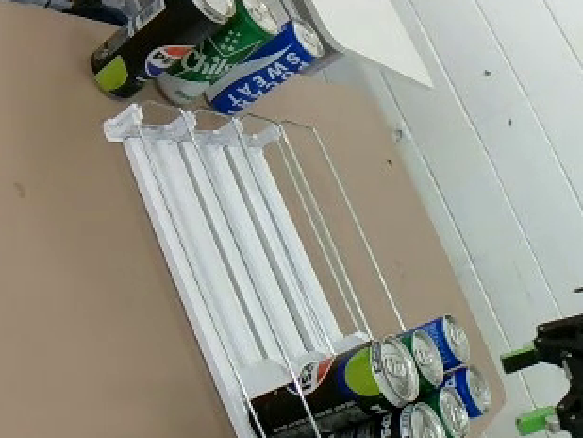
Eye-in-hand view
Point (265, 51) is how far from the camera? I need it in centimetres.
The camera is 69.4 cm from point (265, 51).
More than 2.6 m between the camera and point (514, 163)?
No.
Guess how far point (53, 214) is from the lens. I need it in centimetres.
49.4 cm.
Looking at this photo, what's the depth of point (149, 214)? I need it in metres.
The depth is 0.582 m.
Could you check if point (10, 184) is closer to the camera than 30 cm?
No.
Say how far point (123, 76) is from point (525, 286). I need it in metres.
Best guess: 1.595 m.
